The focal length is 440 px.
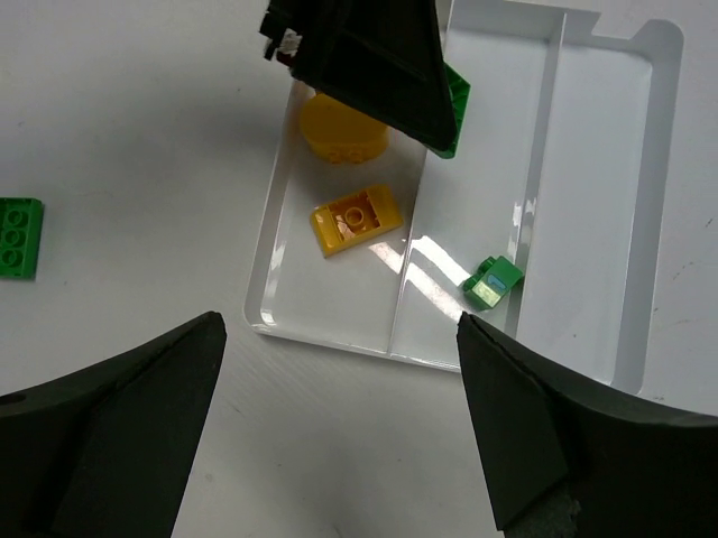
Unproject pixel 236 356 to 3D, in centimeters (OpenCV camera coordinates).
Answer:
(-9.2, 6.1, 32.9)

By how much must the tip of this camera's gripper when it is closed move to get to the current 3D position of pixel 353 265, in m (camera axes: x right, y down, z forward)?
(0.002, -0.024, 0.180)

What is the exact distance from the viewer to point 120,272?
0.343m

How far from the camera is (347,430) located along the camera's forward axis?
31.6 centimetres

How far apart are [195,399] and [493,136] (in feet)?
0.959

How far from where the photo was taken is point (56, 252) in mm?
349

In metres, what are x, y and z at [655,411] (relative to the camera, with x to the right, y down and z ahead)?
(0.049, 0.023, 0.072)

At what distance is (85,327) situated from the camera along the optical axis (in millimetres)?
340

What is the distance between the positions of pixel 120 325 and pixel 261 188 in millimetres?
153

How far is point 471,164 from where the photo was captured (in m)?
0.331

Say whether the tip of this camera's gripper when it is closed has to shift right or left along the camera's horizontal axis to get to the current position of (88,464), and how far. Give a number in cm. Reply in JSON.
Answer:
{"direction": "left", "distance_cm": 4.0}

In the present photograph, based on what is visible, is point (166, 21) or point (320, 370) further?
point (166, 21)

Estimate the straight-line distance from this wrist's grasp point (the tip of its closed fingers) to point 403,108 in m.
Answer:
0.109

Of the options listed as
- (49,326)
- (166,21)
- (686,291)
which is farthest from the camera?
(166,21)

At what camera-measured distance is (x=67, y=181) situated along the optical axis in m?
0.356

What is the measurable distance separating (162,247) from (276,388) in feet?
0.468

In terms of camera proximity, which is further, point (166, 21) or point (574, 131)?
point (166, 21)

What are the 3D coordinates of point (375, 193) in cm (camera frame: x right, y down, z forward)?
(1.1, -5.9, 31.5)

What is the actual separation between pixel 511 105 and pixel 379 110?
0.601 ft

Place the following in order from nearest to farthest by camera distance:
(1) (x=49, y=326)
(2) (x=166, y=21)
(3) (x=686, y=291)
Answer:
1. (3) (x=686, y=291)
2. (1) (x=49, y=326)
3. (2) (x=166, y=21)

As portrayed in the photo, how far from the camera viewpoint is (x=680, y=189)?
0.320m

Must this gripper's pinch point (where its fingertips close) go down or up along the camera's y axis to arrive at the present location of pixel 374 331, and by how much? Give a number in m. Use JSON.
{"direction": "down", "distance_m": 0.024}

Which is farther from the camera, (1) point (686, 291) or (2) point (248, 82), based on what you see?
(2) point (248, 82)

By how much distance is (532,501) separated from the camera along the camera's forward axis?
3.48 inches

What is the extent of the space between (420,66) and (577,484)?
0.577ft

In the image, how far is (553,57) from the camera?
1.072 ft

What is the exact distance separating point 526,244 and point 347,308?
0.450ft
